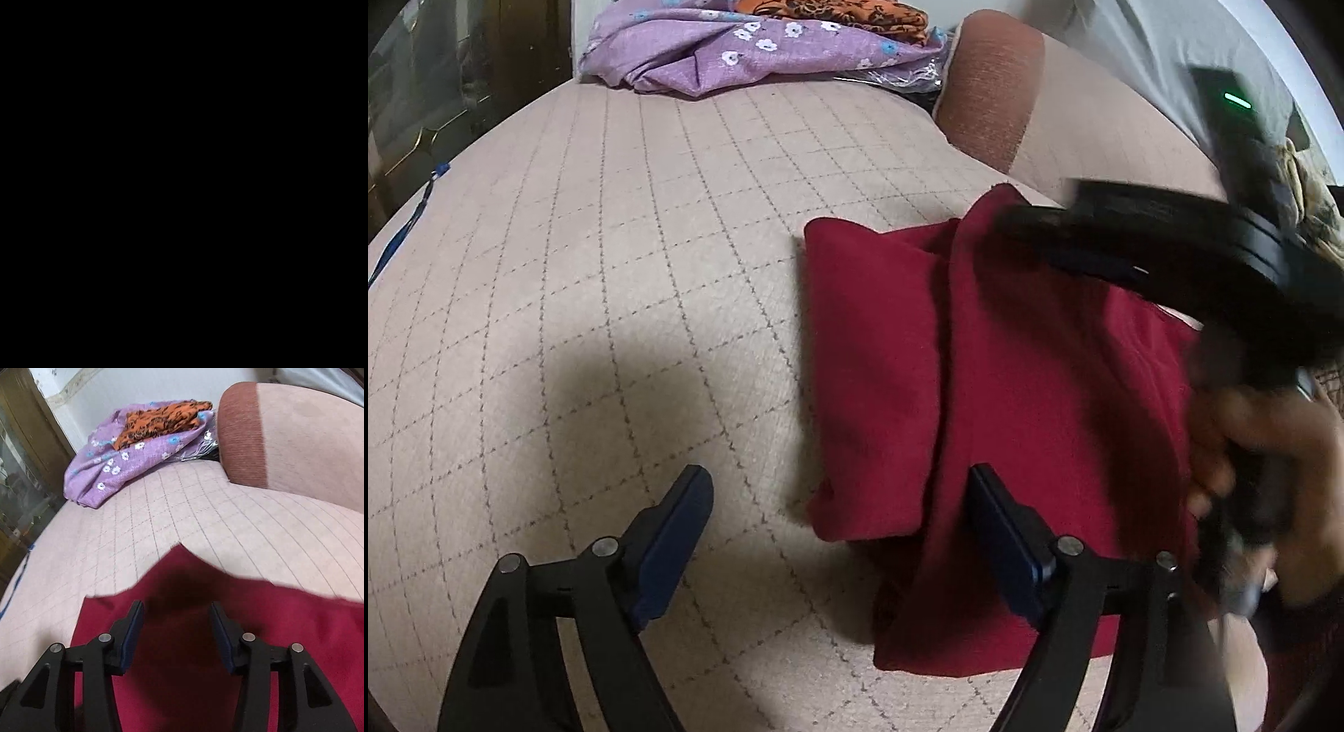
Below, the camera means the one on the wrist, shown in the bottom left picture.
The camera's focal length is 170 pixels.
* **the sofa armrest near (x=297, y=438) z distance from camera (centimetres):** 19.4
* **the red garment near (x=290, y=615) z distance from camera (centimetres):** 10.7
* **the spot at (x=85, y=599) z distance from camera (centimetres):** 17.6
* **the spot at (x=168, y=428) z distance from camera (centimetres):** 32.7
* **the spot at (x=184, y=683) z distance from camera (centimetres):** 9.4
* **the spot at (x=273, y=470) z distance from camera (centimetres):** 25.5
